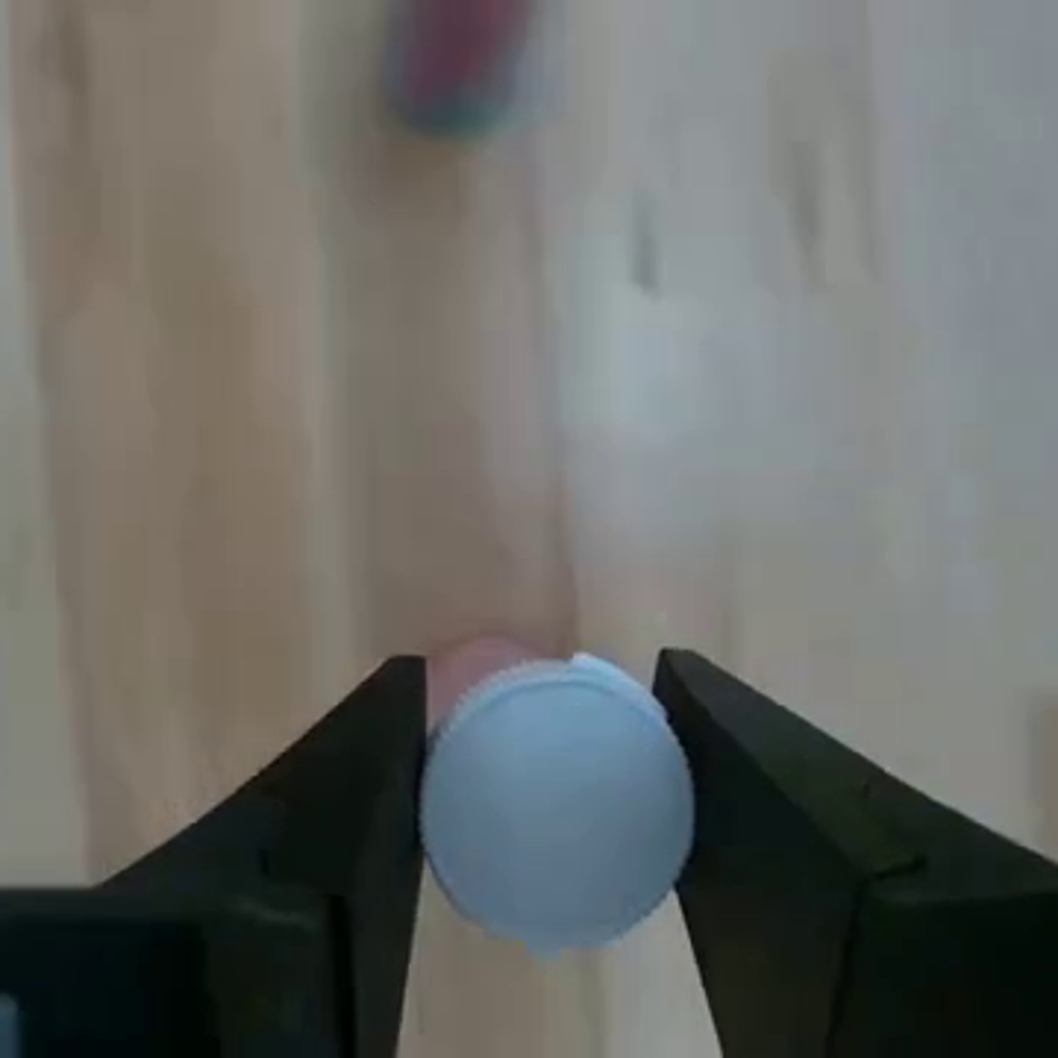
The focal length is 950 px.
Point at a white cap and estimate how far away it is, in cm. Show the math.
Position in the image: (556, 806)
Opposite edges: (549, 957), (566, 660)
Span in pixels = √((566 - 549)² + (957 - 660)²) = 297 px
Actual span ≈ 2.7 cm
Distance = focal length × actual span / span in pixels = 950 × 2.7 / 297 = 8.6 cm
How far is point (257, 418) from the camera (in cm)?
14.7
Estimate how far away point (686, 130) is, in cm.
14.8
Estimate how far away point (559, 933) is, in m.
0.086
